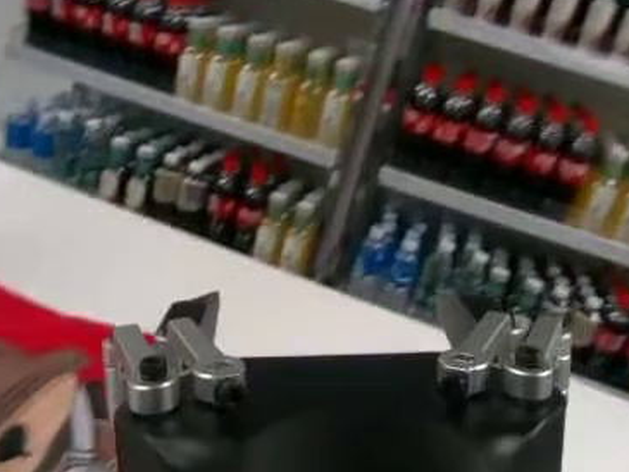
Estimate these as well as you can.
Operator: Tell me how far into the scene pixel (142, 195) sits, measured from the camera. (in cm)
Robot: Close to 145.9cm.
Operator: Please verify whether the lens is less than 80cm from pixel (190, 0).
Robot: nope
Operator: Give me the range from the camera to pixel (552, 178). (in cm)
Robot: Looks like 122.1cm.
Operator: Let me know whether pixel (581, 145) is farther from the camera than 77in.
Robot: nope
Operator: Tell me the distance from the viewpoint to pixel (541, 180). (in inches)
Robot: Somewhere near 48.4in.
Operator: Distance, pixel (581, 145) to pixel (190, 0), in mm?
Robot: roughly 961mm
